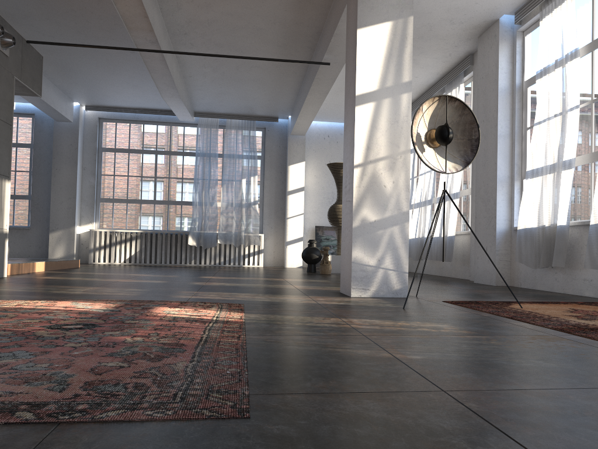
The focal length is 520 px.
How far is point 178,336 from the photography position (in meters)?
2.56

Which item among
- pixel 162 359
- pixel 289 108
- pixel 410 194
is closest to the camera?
pixel 162 359

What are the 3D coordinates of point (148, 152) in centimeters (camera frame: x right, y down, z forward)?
(-450, -216, 1346)

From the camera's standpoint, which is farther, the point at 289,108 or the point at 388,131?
the point at 289,108

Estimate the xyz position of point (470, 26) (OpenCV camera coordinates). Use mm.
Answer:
(2309, -3231, 7972)

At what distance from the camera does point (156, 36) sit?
7479 millimetres

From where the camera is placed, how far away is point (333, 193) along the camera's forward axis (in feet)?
46.6

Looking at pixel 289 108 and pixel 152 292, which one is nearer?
pixel 152 292

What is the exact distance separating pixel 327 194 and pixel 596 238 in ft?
30.2

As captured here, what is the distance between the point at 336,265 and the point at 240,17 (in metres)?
5.06

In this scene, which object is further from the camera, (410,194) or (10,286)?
(410,194)

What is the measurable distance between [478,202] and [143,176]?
8.87 metres

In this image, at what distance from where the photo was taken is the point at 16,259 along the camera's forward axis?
9.62m

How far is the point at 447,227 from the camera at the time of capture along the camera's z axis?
9682 millimetres

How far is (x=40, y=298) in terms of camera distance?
4.28 meters

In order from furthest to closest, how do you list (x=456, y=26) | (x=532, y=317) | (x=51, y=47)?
(x=51, y=47) > (x=456, y=26) > (x=532, y=317)

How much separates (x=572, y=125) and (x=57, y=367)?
244 inches

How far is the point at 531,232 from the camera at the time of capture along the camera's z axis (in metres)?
6.82

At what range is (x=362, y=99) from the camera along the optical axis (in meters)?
5.20

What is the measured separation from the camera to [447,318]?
3.57 metres

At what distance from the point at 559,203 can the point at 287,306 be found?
394cm

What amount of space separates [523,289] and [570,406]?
18.6ft

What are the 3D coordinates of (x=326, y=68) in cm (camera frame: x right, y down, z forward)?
(9, -276, 856)
